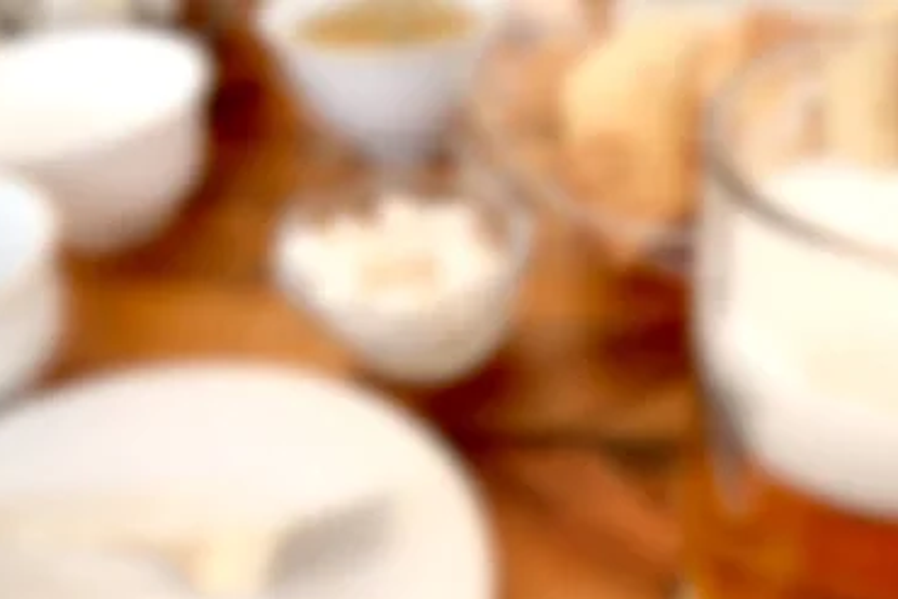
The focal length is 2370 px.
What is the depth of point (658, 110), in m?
0.638
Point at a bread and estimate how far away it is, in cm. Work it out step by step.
Pixel: (637, 117)
Opposite edges: (622, 214), (651, 18)
Size in pixels = sqrt((651 - 622)^2 + (214 - 18)^2) = 198 px
Physical size ≈ 5.4 cm
Distance = focal length * physical size / size in pixels = 2370 * 5.4 / 198 = 64.6 cm
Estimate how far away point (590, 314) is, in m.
0.626
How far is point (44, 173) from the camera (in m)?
0.618
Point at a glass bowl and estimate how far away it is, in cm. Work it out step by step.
Pixel: (537, 156)
Opposite edges: (493, 42), (641, 275)
Size in pixels = sqrt((641 - 493)^2 + (275 - 42)^2) = 276 px
Physical size ≈ 8.0 cm
Distance = focal length * physical size / size in pixels = 2370 * 8.0 / 276 = 68.7 cm
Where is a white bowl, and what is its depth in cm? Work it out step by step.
Pixel: (438, 323)
Opposite edges: (273, 250), (515, 294)
Size in pixels = sqrt((515 - 273)^2 + (294 - 250)^2) = 246 px
Physical size ≈ 6.1 cm
Distance = focal length * physical size / size in pixels = 2370 * 6.1 / 246 = 58.8 cm
